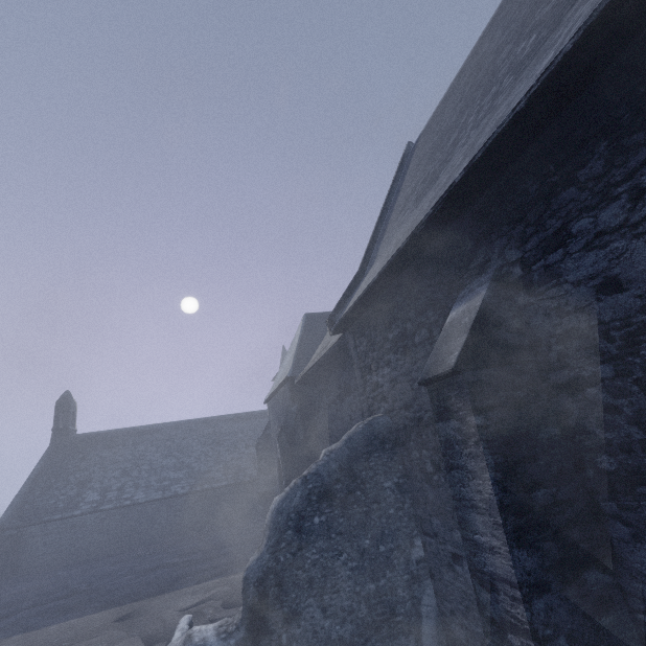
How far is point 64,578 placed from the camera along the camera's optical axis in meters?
18.0

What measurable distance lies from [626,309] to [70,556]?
31330mm

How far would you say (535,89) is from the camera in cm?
300

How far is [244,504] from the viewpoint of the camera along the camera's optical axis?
2588 cm

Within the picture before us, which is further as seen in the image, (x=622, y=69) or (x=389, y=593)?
(x=389, y=593)

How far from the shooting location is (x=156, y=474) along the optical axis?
1037 inches

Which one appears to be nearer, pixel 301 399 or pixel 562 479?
pixel 562 479

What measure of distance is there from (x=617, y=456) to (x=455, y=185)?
10.3 feet

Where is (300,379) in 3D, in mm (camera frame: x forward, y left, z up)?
(14231, 965, -2443)

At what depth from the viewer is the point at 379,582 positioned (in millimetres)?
5421

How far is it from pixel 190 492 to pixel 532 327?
2777 cm

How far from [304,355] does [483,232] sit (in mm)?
13775

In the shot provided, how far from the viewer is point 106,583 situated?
15.7m

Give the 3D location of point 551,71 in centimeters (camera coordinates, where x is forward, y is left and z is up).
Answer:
(286, -192, 211)

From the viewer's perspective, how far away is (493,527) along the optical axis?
9.64 feet

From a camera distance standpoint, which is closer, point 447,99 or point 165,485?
point 447,99

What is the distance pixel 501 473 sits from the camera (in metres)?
3.03

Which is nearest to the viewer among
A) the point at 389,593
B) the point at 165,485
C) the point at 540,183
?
the point at 540,183

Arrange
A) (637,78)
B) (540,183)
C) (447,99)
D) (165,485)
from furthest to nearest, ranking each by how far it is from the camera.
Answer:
1. (165,485)
2. (447,99)
3. (540,183)
4. (637,78)

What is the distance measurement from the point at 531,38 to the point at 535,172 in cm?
282

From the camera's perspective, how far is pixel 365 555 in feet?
18.1

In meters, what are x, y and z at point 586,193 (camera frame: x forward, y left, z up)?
(3.06, -2.38, 1.16)

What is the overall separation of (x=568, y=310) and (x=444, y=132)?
5960mm
